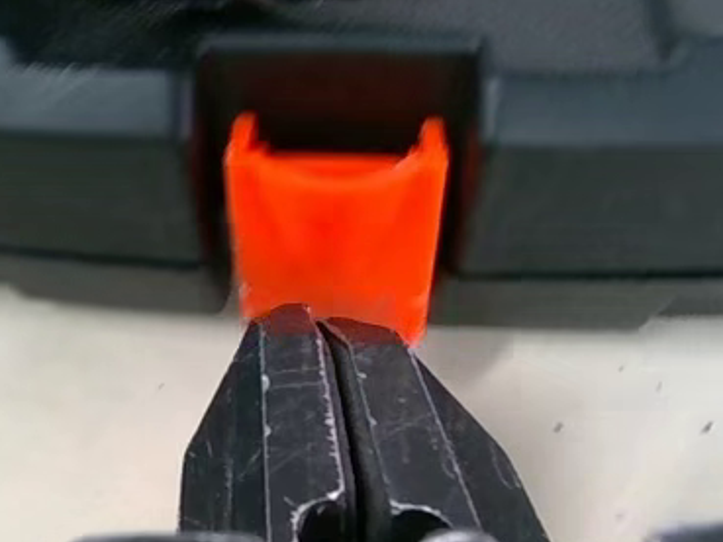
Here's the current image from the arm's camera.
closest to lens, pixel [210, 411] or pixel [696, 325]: pixel [210, 411]
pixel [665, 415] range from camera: 13.5 centimeters
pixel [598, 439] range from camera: 13.1 centimeters
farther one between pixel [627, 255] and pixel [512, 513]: pixel [627, 255]
